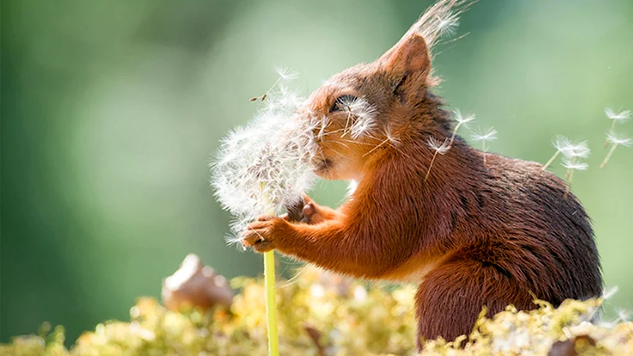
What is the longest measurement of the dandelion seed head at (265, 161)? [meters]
0.065 m
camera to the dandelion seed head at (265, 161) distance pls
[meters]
0.450 m
